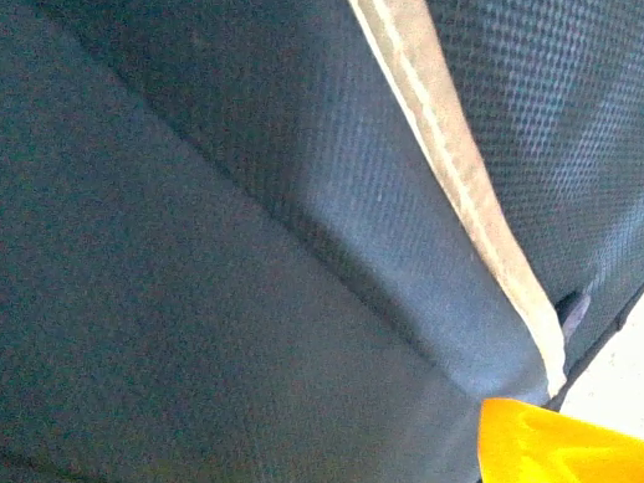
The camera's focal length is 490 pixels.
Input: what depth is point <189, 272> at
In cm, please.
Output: About 7.1 cm
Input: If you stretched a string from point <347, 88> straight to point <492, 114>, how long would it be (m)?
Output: About 0.036 m
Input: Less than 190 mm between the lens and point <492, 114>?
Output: Yes
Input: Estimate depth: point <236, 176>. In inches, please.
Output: About 2.8 in
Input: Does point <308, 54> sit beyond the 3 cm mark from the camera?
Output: Yes
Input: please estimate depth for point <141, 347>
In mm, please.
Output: About 70 mm
